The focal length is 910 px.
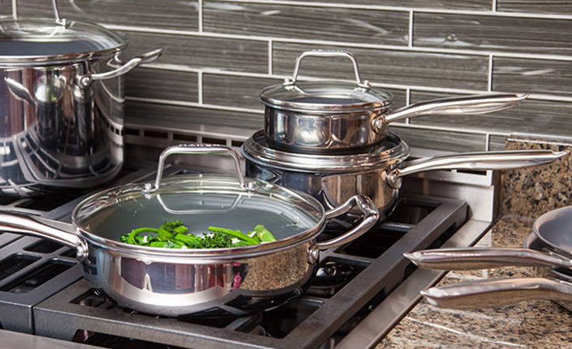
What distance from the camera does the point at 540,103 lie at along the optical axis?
1398mm

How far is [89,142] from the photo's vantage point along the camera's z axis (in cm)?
135

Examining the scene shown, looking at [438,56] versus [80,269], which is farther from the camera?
[438,56]

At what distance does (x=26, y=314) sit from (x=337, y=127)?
1.58 feet

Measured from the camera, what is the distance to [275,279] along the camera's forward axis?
3.14ft

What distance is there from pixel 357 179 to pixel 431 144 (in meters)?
0.30

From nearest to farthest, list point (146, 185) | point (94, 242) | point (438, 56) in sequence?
point (94, 242) < point (146, 185) < point (438, 56)

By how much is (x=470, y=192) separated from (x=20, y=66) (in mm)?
690

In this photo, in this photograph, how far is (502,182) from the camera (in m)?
1.42

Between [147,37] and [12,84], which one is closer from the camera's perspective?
[12,84]

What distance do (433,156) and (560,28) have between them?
0.27 metres

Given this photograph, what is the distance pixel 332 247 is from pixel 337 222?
0.22 metres

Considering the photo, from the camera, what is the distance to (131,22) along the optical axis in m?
1.59

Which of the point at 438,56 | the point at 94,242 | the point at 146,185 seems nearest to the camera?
the point at 94,242

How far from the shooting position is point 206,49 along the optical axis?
156cm

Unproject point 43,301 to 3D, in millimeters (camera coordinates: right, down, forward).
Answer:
(-266, 139, 991)

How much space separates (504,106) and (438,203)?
0.74 ft

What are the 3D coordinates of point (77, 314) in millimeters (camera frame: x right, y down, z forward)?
(-221, 148, 957)

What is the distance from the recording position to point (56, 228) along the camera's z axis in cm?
102

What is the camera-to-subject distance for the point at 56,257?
3.72 ft

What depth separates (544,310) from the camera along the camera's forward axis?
1.07 meters

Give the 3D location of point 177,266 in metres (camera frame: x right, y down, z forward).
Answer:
(-0.11, 0.09, 0.92)

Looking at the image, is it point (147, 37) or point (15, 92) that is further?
point (147, 37)
